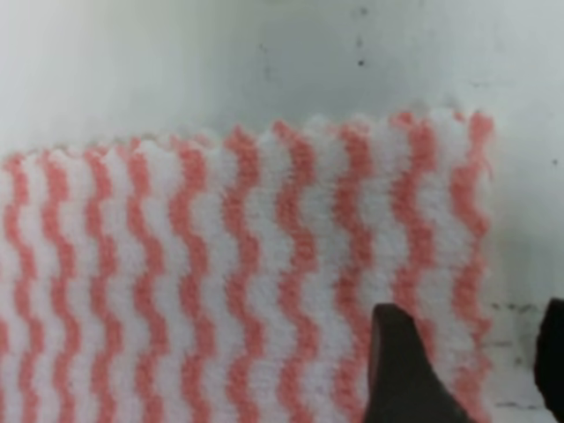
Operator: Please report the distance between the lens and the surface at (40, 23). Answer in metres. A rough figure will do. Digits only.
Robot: 0.15
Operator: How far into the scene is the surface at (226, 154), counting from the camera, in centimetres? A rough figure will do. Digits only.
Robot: 14
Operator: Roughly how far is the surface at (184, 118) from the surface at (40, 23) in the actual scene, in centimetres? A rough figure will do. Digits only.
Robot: 5
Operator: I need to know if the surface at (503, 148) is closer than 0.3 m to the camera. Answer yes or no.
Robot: Yes
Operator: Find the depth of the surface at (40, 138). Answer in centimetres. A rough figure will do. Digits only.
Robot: 16
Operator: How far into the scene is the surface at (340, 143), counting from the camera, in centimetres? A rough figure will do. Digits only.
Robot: 13
